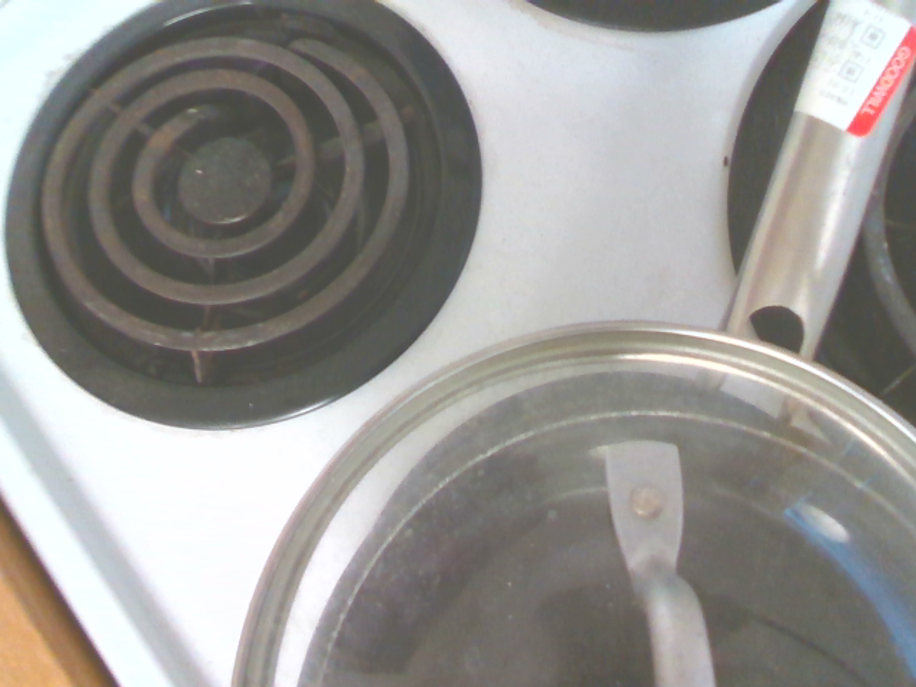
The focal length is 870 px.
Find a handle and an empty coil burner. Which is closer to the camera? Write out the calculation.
Handle: at (827, 186), depth ≈ 22.3 cm
Empty coil burner: at (231, 201), depth ≈ 33.0 cm
Comparison: 22.3 < 33.0
Answer: handle
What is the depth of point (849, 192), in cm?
22.3
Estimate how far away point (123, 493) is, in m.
0.31
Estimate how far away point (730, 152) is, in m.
0.33
